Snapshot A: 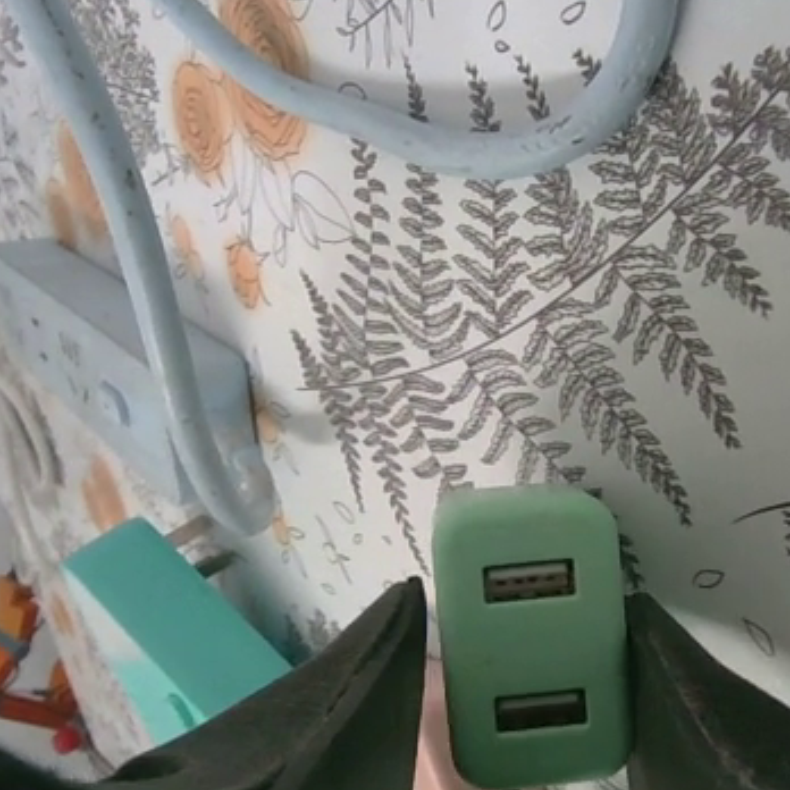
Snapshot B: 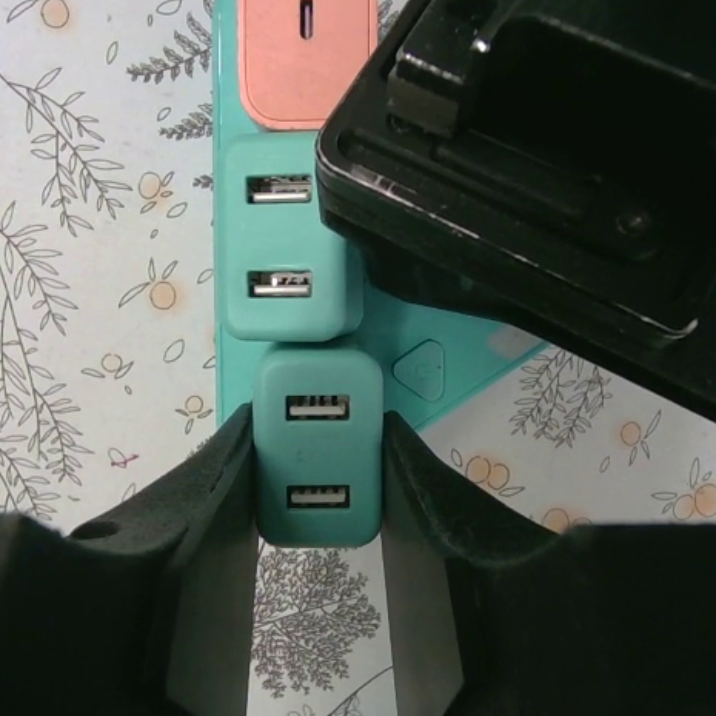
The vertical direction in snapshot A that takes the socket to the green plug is down.
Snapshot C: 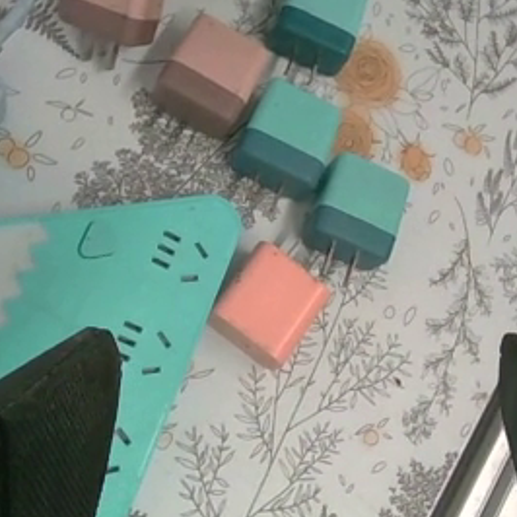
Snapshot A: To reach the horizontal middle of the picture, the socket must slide right.
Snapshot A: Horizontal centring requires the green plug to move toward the left.
